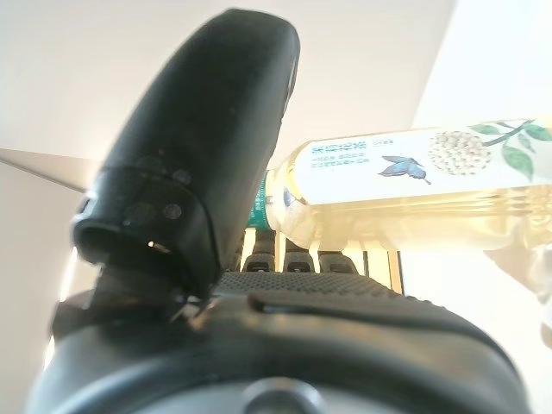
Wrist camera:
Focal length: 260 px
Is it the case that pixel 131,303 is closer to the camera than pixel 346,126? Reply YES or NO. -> YES
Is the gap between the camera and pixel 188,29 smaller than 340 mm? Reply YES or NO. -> YES
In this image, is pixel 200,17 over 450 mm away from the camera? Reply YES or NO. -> NO
